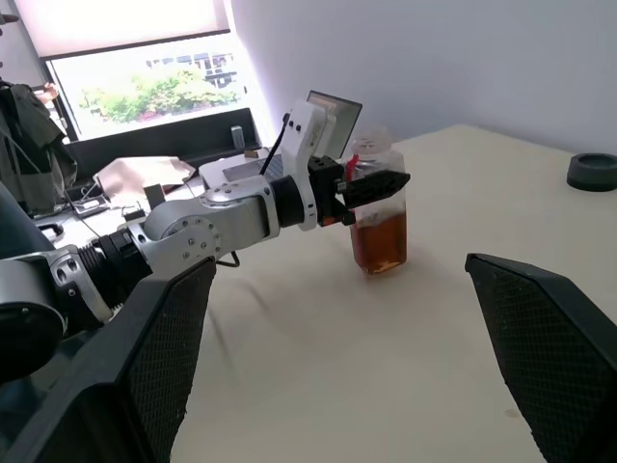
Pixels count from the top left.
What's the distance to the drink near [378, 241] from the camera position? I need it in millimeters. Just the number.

404

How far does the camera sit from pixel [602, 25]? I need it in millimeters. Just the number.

540

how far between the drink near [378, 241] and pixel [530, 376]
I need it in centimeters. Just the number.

33.0

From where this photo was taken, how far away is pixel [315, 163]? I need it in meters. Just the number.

0.363

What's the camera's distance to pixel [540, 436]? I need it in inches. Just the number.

2.9

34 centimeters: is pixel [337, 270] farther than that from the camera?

Yes

